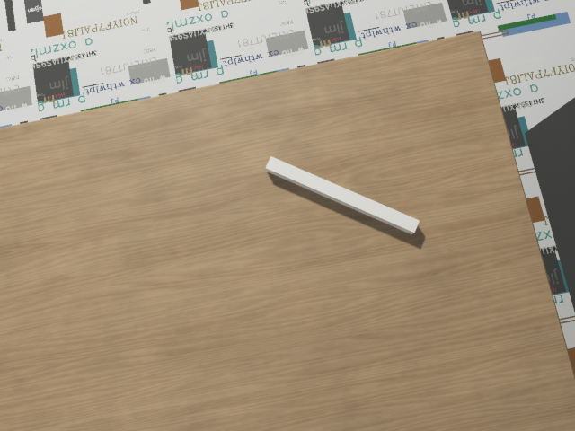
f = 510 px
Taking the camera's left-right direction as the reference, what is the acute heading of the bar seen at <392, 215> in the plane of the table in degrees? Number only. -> 24
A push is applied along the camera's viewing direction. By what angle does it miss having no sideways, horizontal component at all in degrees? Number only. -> 9
